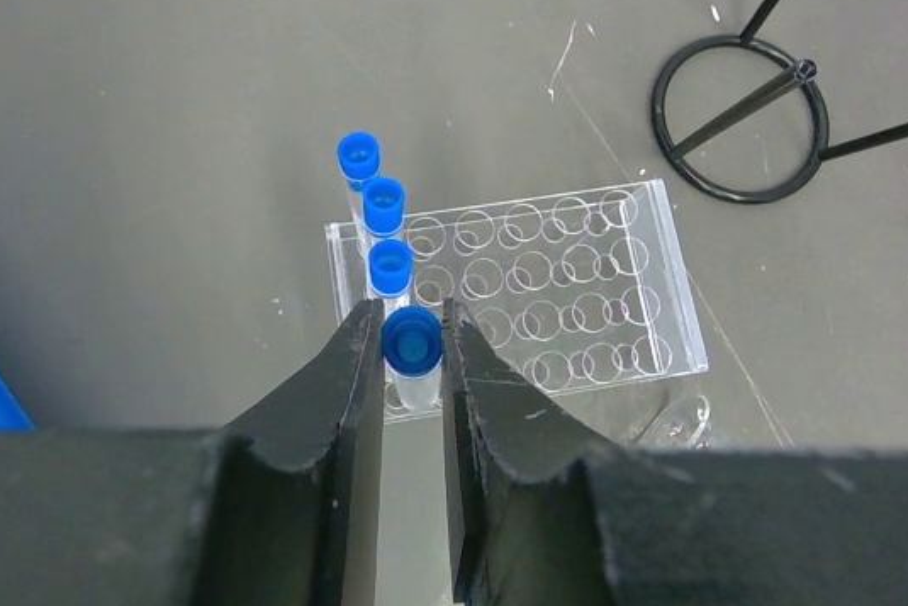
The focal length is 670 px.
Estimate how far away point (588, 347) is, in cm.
26.6
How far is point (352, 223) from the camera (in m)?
0.26
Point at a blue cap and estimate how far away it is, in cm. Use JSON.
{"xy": [413, 330], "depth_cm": 12.8}
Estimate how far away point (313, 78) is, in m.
0.30
